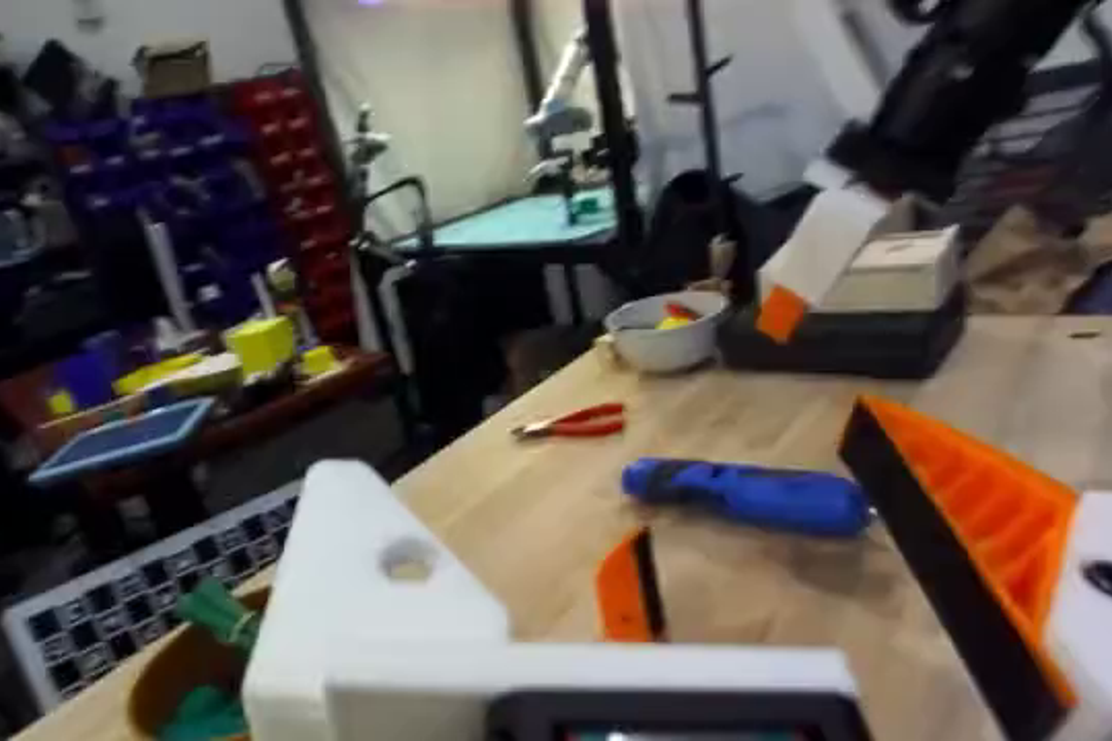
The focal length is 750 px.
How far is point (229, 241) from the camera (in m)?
3.773
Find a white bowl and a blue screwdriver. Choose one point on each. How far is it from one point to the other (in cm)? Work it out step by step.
White bowl: pixel (662, 328), depth ≈ 93.5 cm
Blue screwdriver: pixel (748, 497), depth ≈ 58.2 cm
Gap in the image plane ≈ 15.5 cm
Depth gap = 93.5 − 58.2 = 35.3 cm
Distance = √(gap in the image plane² + depth gap²) = √(15.5² + 35.3²) = 38.6 cm
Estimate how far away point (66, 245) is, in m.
3.644
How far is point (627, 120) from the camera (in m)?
1.940
